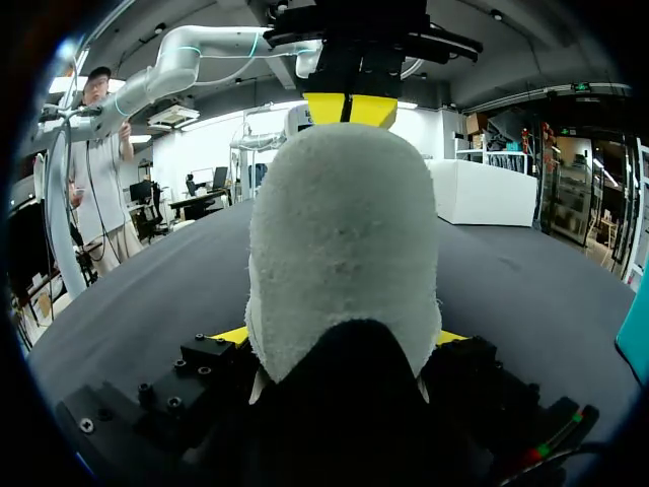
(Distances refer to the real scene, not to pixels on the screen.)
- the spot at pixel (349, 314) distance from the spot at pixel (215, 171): 2.291 metres
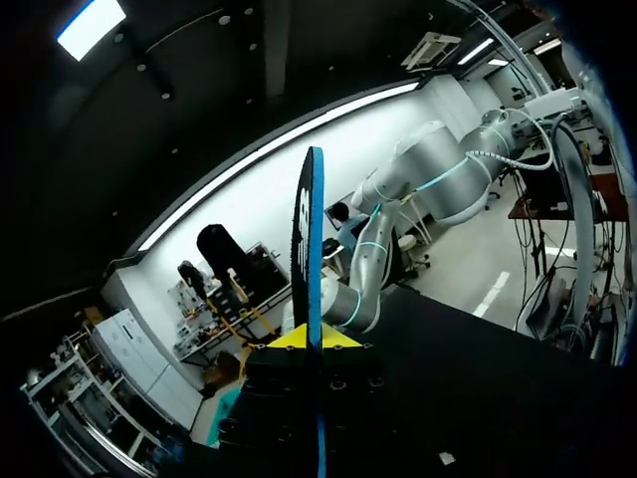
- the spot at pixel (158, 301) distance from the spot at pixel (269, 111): 3.726 metres
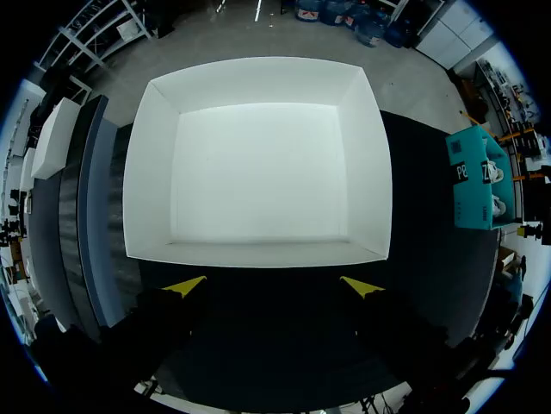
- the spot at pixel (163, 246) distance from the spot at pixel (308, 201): 0.296 metres
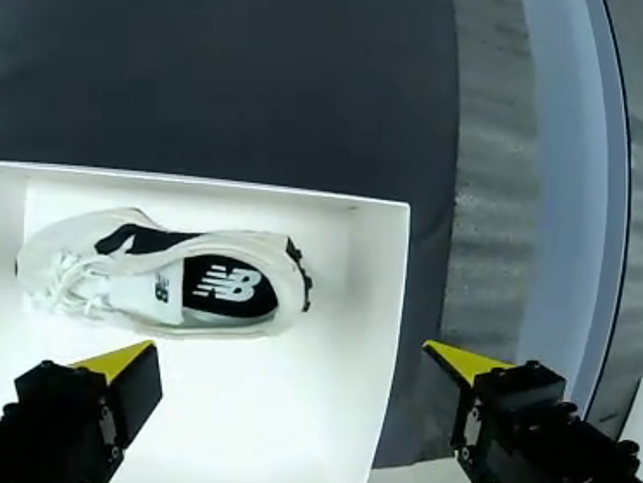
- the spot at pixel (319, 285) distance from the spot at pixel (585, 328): 0.520 metres
